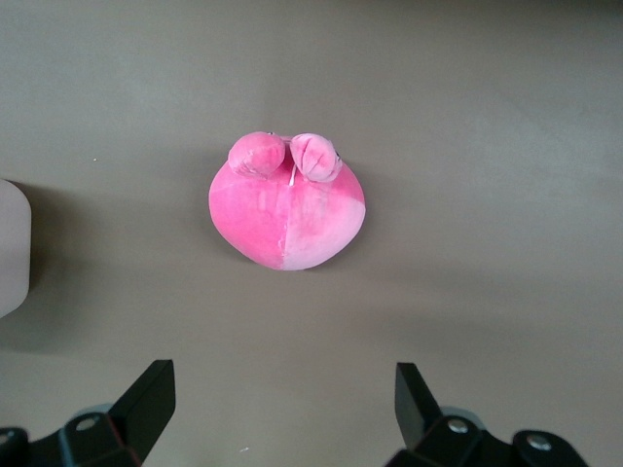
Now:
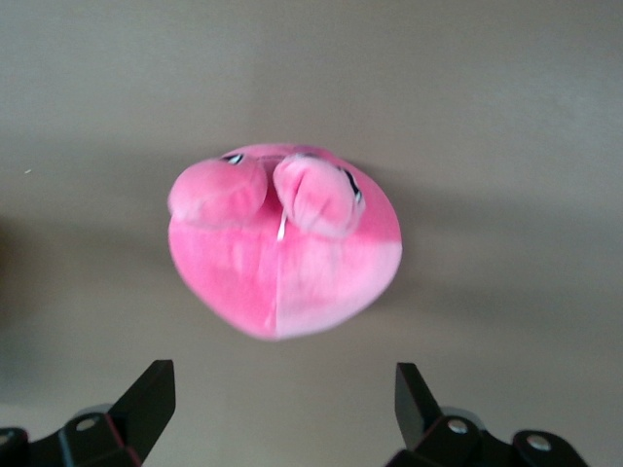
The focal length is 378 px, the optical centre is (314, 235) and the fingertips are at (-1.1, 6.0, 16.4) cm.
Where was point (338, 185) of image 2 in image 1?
[328, 147]
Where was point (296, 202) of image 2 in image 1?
[304, 157]
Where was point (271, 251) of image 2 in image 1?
[285, 193]
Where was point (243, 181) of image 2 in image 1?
[276, 143]
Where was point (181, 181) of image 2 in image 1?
[240, 142]
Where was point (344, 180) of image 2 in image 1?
[331, 145]
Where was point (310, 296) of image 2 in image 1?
[307, 226]
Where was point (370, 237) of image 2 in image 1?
[344, 192]
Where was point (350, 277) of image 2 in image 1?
[332, 218]
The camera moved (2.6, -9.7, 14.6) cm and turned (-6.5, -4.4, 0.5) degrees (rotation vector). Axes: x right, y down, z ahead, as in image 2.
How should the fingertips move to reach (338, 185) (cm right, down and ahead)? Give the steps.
In image 1: (328, 147)
Lens distortion: small
Without the rotation = (328, 147) rotated by (6.5, 4.4, -0.5) degrees = (357, 99)
Shift in y = 99 − 185 = -86 px
Pixels from centre = 99 − 235 = -136 px
Depth = (focal length × move down − pixels from centre × move ahead) ÷ shift = (378 × (-9.7) − (-136) × 14.6) ÷ (-86) = (-3666.6 − (-1985.6)) ÷ (-86) = -1681 ÷ (-86) = 19.5 cm
Right of the camera = (x − centre x) × depth ÷ focal length = (338 − 314) × 19.5 ÷ 378 = 1.2 cm
Down from the camera = (y − centre y) × depth ÷ focal length = (185 − 235) × 19.5 ÷ 378 = -2.6 cm
From the fingertips = (right, down, depth) − fingertips = (1.2, -2.6, 19.5) − (-1.1, 6.0, 16.4) = (2.3, -8.6, 3.1) cm
Between the fingers? no
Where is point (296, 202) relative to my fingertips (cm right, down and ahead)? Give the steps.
In image 1: (304, 157)
Lens distortion: small
Without the rotation = (304, 157) rotated by (6.5, 4.4, -0.5) degrees = (332, 111)
Shift in y = 111 − 202 = -91 px
Pixels from centre = 111 − 235 = -124 px
Depth = (focal length × move down − pixels from centre × move ahead) ÷ shift = (378 × (-9.7) − (-124) × 14.6) ÷ (-91) = (-3666.6 − (-1810.4)) ÷ (-91) = -1856.2 ÷ (-91) = 20.4 cm
Right of the camera = (x − centre x) × depth ÷ focal length = (296 − 314) × 20.4 ÷ 378 = -1.0 cm
Down from the camera = (y − centre y) × depth ÷ focal length = (202 − 235) × 20.4 ÷ 378 = -1.8 cm
From the fingertips = (right, down, depth) − fingertips = (-1.0, -1.8, 20.4) − (-1.1, 6.0, 16.4) = (0.1, -7.8, 4.0) cm
Between the fingers? no
